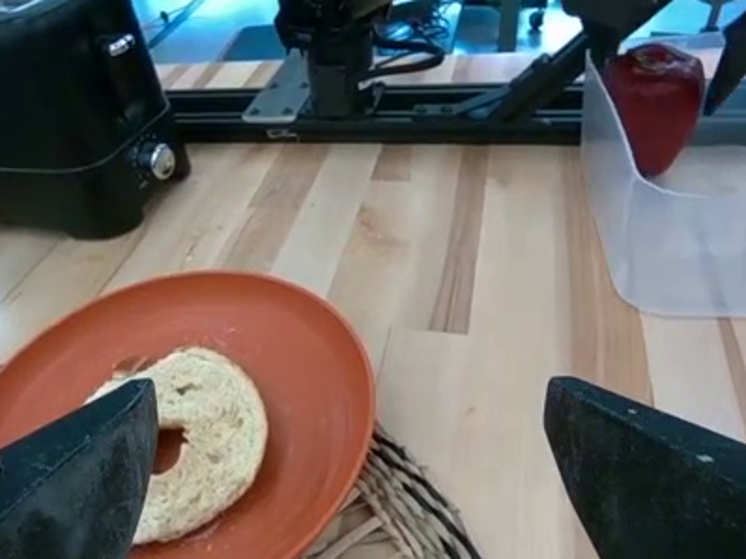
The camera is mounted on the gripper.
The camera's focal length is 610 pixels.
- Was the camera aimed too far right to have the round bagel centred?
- yes
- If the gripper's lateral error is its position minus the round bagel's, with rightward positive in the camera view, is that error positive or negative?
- positive
